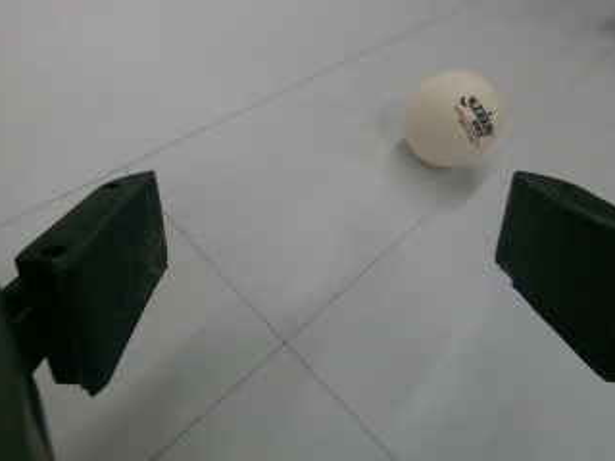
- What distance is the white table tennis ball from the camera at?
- 0.158 m
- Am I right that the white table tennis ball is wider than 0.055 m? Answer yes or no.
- no
